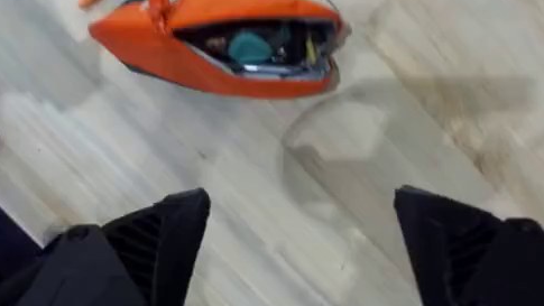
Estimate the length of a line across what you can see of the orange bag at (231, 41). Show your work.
Real span ~ 22.3 cm
Opposite edges: (90, 29), (332, 51)
Apparent span = sqrt((332 - 90)**2 + (51 - 29)**2) = 243 px
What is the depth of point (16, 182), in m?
0.491
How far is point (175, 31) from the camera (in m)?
0.342
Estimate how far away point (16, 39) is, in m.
0.454
